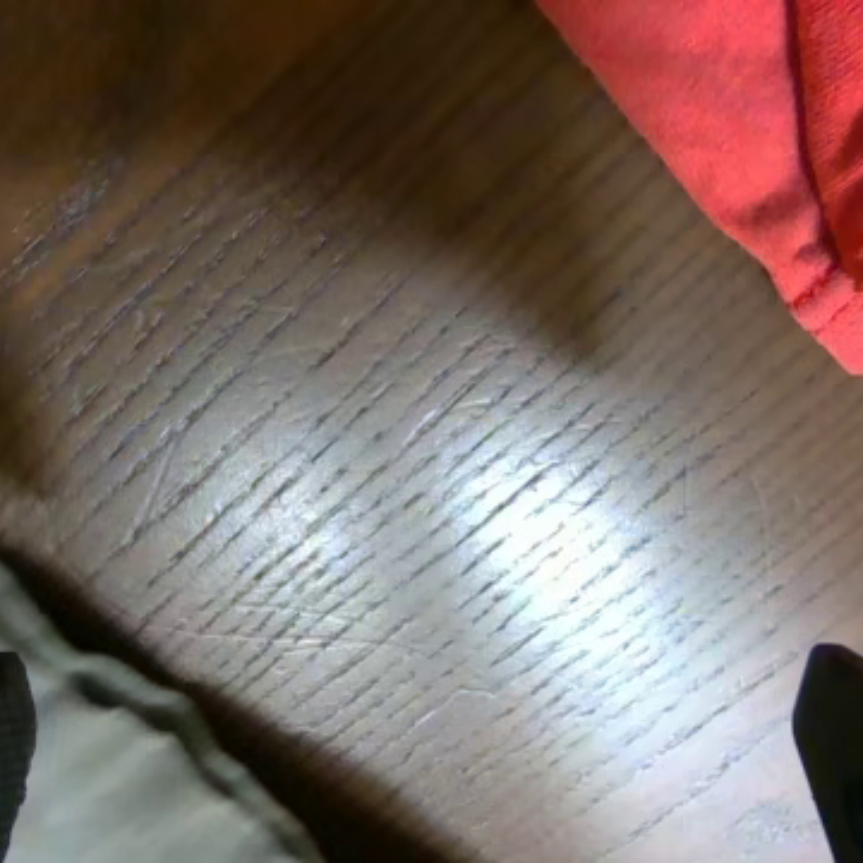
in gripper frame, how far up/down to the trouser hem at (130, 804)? 53 millimeters down
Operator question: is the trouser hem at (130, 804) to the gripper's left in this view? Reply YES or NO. YES
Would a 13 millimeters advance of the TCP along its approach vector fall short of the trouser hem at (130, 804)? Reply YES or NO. YES
